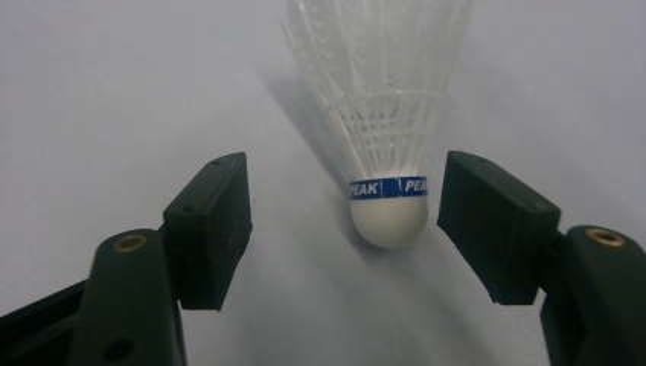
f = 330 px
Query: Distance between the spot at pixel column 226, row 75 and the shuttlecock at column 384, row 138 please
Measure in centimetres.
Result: It comes to 8.3 cm.
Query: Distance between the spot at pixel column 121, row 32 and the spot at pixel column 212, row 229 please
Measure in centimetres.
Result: It comes to 13.6 cm.
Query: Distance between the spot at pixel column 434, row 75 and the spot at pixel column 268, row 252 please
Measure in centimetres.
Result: It comes to 8.2 cm.
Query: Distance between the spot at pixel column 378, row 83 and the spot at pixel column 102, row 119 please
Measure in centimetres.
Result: It comes to 11.9 cm.
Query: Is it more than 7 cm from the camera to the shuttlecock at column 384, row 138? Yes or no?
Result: Yes.
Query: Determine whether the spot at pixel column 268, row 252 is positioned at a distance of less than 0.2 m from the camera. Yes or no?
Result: Yes.
